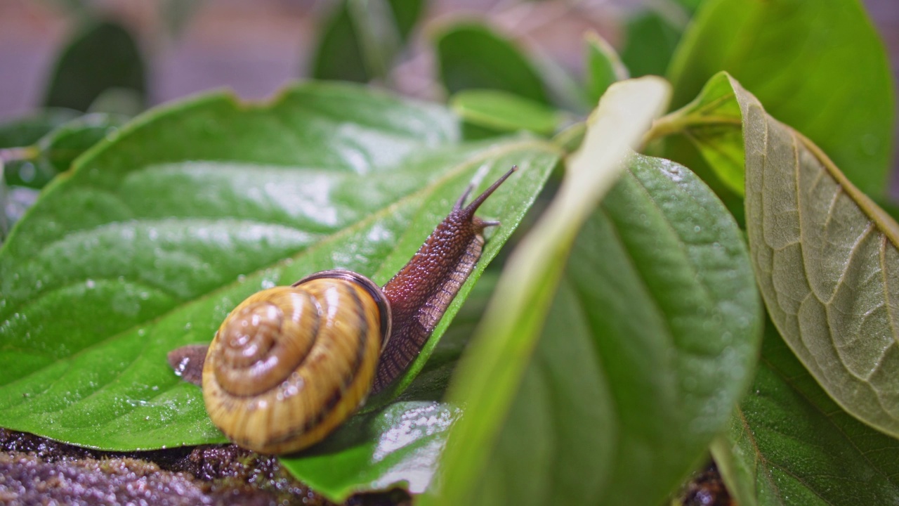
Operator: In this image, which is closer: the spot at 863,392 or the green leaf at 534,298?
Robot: the green leaf at 534,298
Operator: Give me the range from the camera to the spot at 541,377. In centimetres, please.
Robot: around 9.3 cm
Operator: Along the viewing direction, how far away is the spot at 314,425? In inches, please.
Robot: around 4.8 in
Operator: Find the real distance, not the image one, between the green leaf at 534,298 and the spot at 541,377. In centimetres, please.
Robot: around 1.3 cm
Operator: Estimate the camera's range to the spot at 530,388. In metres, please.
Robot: around 0.092 m
